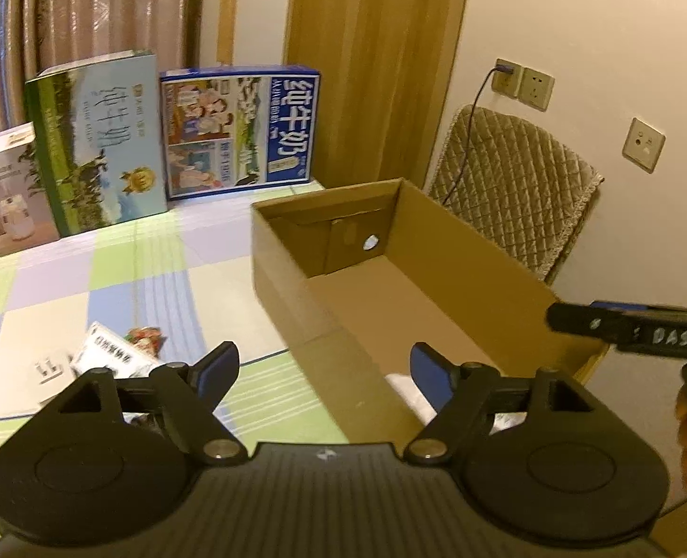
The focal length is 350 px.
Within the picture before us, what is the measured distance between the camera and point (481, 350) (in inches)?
16.07

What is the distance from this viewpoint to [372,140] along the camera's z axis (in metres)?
0.83

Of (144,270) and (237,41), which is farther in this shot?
(237,41)

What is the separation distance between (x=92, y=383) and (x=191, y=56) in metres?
1.44

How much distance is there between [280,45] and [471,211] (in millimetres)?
592

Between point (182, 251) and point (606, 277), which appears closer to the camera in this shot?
point (182, 251)

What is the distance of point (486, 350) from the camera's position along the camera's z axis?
15.91 inches

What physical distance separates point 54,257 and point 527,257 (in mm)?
917

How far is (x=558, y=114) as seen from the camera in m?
0.62

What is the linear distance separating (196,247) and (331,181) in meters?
0.45

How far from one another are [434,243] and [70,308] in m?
0.47

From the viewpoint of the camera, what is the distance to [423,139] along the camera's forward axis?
92.8 cm

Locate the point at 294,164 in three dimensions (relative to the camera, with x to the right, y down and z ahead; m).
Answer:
(-0.090, -0.214, 0.633)

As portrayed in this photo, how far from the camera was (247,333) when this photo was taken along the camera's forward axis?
384 millimetres

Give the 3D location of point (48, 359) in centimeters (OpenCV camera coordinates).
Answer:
(-29.9, 8.7, 26.0)

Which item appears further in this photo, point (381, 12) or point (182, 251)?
point (381, 12)

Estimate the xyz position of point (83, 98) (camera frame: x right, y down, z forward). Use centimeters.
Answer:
(-35.2, -24.2, 33.4)

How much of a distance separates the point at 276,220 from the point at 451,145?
641mm

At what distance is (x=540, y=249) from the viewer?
2.274ft

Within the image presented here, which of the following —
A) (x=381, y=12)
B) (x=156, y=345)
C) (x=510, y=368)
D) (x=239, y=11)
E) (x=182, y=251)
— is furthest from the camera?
(x=239, y=11)

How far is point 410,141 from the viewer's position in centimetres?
90.5

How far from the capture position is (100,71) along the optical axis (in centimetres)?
32.5

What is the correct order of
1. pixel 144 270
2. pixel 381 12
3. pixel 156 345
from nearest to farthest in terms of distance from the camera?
pixel 156 345 → pixel 144 270 → pixel 381 12
